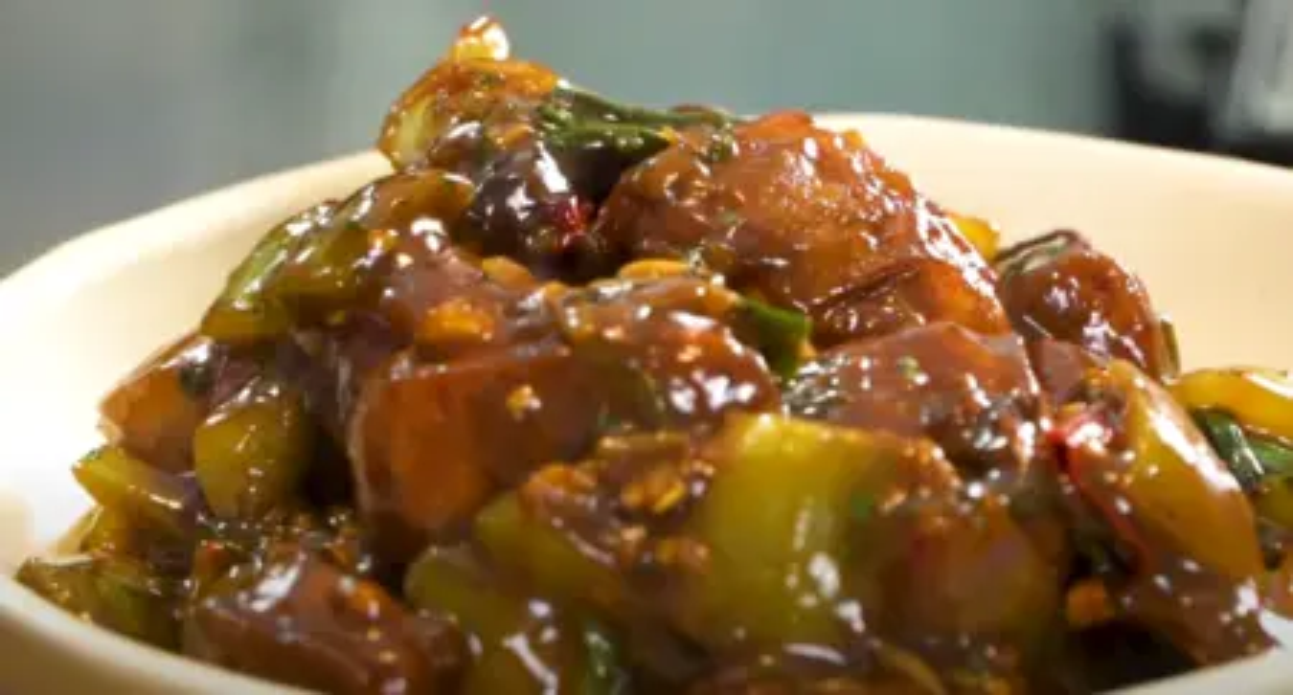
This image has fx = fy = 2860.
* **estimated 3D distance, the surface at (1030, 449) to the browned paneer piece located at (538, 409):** 4.5 cm
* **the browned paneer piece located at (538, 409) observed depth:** 26.0 cm
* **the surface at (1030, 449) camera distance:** 26.3 cm
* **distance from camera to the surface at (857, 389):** 26.7 cm
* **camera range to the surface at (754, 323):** 27.4 cm
